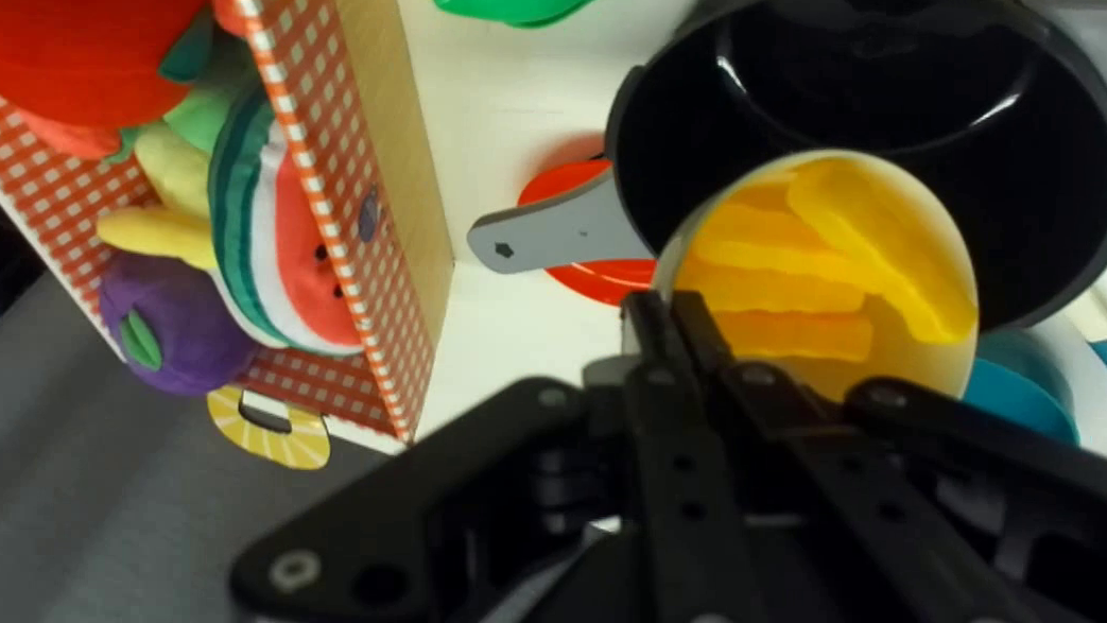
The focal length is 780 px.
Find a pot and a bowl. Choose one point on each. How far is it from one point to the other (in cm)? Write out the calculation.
Pot: pixel (883, 71), depth ~ 24.6 cm
Bowl: pixel (922, 358), depth ~ 17.9 cm
Offset across the image ~ 8.4 cm
Depth offset = 24.6 - 17.9 = 6.7 cm
Distance = sqrt(offset across the image**2 + depth offset**2) = sqrt(8.4**2 + 6.7**2) = 10.7 cm
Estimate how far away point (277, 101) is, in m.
0.235
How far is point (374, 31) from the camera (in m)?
0.295
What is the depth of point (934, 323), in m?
0.176
